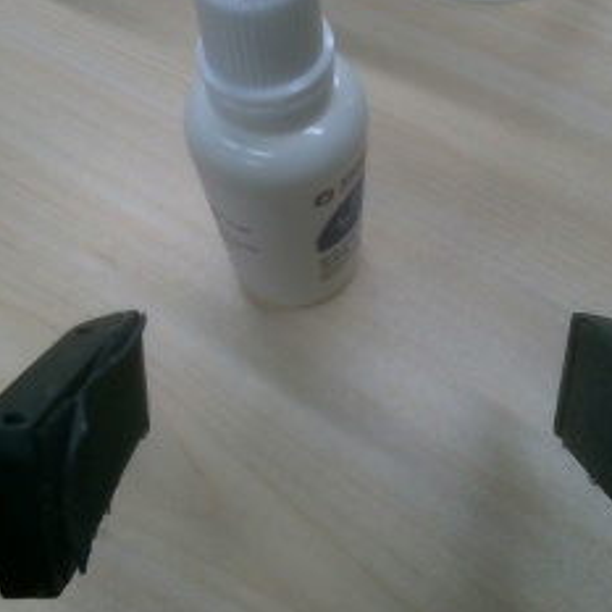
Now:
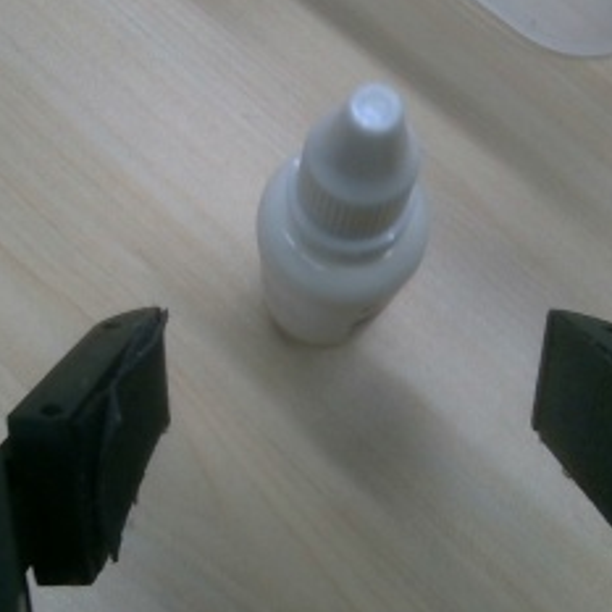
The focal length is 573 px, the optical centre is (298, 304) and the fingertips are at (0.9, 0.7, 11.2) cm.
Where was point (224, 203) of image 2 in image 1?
[180, 192]
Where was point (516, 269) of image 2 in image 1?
[495, 195]
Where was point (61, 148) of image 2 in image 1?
[14, 175]
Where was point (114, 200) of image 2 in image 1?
[71, 212]
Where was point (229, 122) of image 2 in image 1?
[165, 116]
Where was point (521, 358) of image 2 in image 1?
[526, 283]
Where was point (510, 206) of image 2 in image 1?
[473, 138]
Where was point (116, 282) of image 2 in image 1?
[82, 289]
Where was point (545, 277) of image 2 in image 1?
[527, 197]
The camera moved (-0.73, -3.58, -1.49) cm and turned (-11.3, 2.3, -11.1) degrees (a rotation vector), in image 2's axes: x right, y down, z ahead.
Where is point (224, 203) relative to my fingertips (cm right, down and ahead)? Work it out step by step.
Match in image 1: (180, 192)
Lens distortion: small
Without the rotation = (180, 192) rotated by (11.3, -2.3, 11.1) degrees = (184, 42)
Disparity in y = 42 - 203 = -161 px
Pixels from centre = 42 - 304 = -262 px
Depth = (focal length · move down - pixels from centre · move ahead) / disparity = (573 · (-3.58) - (-262) · (-1.49)) / (-161) = (-2051.34 - 390.38) / (-161) = -2441.72 / (-161) = 15.2 cm
Right of the camera = (x - centre x) · depth / focal length = (224 - 298) · 15.2 / 573 = -2.0 cm
Down from the camera = (y - centre y) · depth / focal length = (203 - 304) · 15.2 / 573 = -2.7 cm
Offset = (right, down, depth) - fingertips = (-2.0, -2.7, 15.2) - (0.9, 0.7, 11.2) = (-2.9, -3.4, 4.0) cm
Between the fingers? no
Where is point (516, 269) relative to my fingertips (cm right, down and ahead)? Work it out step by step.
Match in image 1: (495, 195)
Lens distortion: small
Without the rotation = (495, 195) rotated by (11.3, -2.3, 11.1) degrees = (508, 115)
Disparity in y = 115 - 269 = -154 px
Pixels from centre = 115 - 304 = -189 px
Depth = (focal length · move down - pixels from centre · move ahead) / disparity = (573 · (-3.58) - (-189) · (-1.49)) / (-154) = (-2051.34 - 281.61) / (-154) = -2332.95 / (-154) = 15.1 cm
Right of the camera = (x - centre x) · depth / focal length = (516 - 298) · 15.1 / 573 = 5.7 cm
Down from the camera = (y - centre y) · depth / focal length = (269 - 304) · 15.1 / 573 = -0.9 cm
Offset = (right, down, depth) - fingertips = (5.7, -0.9, 15.1) - (0.9, 0.7, 11.2) = (4.8, -1.6, 3.9) cm
Between the fingers? no
